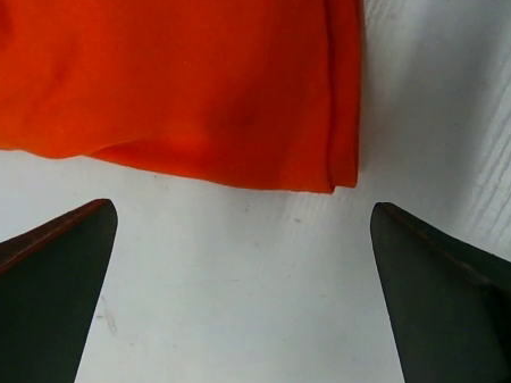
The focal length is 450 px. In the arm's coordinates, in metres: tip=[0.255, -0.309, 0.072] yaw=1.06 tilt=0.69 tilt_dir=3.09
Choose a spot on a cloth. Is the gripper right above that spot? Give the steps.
Cloth: pixel (166, 26)
Going straight down, the gripper lands at: (278, 175)
Gap right in the picture ≈ -0.049 m
Gap up in the picture ≈ 0.059 m
Picture right, in the arm's axes = (cos(yaw), sin(yaw)) = (cos(1.06), sin(1.06)) = (0.489, 0.872)
Picture up, in the arm's axes = (-sin(yaw), cos(yaw)) = (-0.872, 0.489)
Move = gap right * picture right + gap up * picture up = -0.049 * (0.489, 0.872) + 0.059 * (-0.872, 0.489) = (-0.075, -0.014) m
New position = tip + move = (0.255, -0.309) + (-0.075, -0.014) = (0.180, -0.323) m
Distance to move = sqrt((-0.075)^2 + (-0.014)^2) = 0.076 m
Lined up (within 0.02 m)? 0.076 >= 0.02, so no
